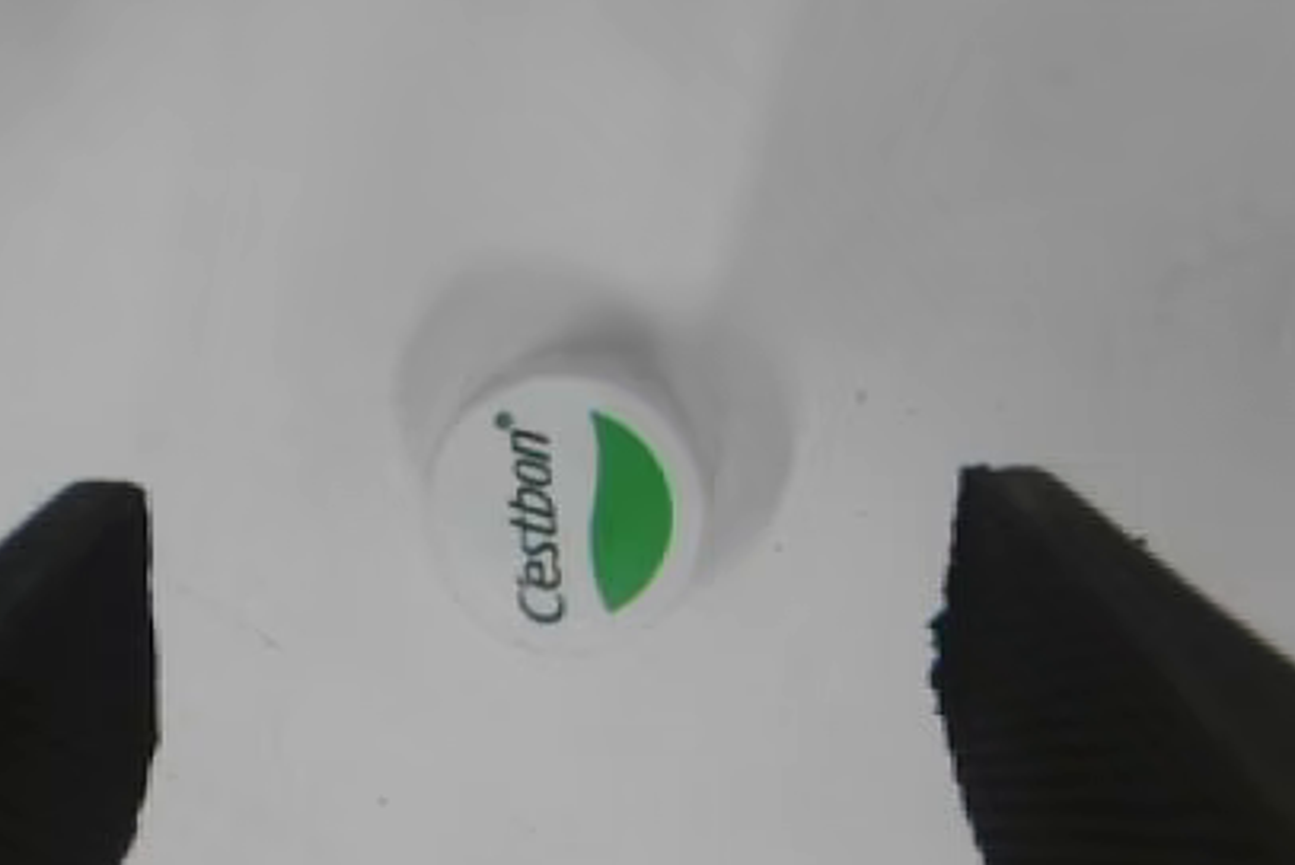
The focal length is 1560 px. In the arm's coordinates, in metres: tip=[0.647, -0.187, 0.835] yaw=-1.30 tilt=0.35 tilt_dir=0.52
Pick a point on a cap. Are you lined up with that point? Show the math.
Cap: pixel (572, 502)
Going straight down, the gripper lands at: (581, 475)
Error right in the image ≈ -0.001 m
Error up in the image ≈ -0.003 m
Image right, in the arm's axes = (cos(yaw), sin(yaw)) = (cos(-1.30), sin(-1.30)) = (0.267, -0.964)
Image up, in the arm's axes = (-sin(yaw), cos(yaw)) = (0.964, 0.267)
Move = error right × image right + error up × image up = -0.001 × (0.267, -0.964) + (-0.003) × (0.964, 0.267) = (-0.003, 0.000) m
Target = tip + move = (0.647, -0.187) + (-0.003, 0.000) = (0.644, -0.187) m
Length of the move = √((-0.003)² + 0.000²) = 0.003 m
Lined up (within 0.02 m)? 0.003 < 0.02, so yes
